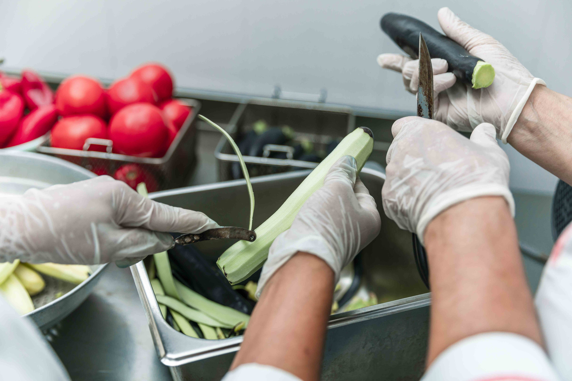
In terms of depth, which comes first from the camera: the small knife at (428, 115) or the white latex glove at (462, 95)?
small knife
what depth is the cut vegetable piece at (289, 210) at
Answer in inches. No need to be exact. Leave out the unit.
16
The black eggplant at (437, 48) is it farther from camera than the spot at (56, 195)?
yes
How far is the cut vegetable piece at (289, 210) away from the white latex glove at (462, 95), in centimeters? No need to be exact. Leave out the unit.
24
